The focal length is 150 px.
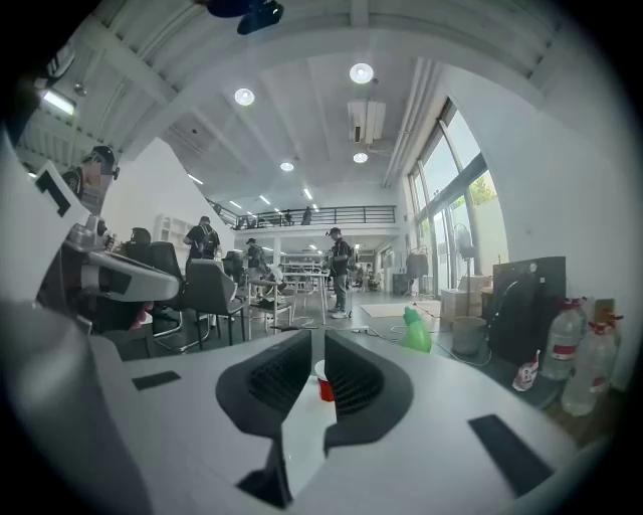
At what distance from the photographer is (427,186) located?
3.671 meters

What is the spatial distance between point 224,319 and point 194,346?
89.4 centimetres

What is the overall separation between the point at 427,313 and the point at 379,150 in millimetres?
5280

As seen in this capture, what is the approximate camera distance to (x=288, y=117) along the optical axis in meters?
3.808

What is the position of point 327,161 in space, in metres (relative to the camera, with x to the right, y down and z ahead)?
(0.221, -3.884, 5.618)

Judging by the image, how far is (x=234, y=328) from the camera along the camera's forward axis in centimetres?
172.7

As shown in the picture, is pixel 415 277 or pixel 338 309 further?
pixel 415 277

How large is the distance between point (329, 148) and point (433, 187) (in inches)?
153.94

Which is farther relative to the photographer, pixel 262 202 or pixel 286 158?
pixel 262 202

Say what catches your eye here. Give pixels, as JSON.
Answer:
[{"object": "cup", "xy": [322, 387]}]

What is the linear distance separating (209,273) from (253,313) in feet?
5.548

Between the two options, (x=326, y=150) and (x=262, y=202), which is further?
(x=262, y=202)

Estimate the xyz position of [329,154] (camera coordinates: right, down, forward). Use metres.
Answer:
(0.290, -3.989, 5.284)

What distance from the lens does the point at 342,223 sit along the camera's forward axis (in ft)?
19.466

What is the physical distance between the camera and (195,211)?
126.52 inches

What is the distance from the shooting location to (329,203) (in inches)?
252.60

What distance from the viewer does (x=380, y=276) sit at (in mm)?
6604

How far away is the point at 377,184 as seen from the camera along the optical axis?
610.3cm
